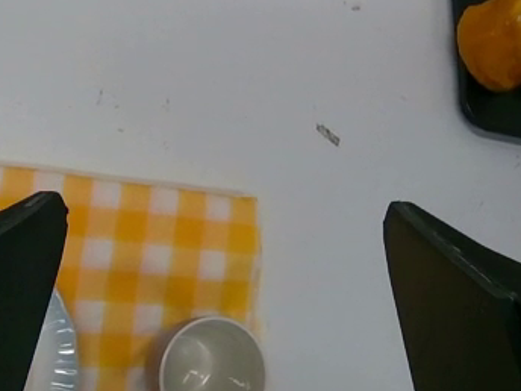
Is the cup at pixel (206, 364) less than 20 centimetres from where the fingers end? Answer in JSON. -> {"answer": false}
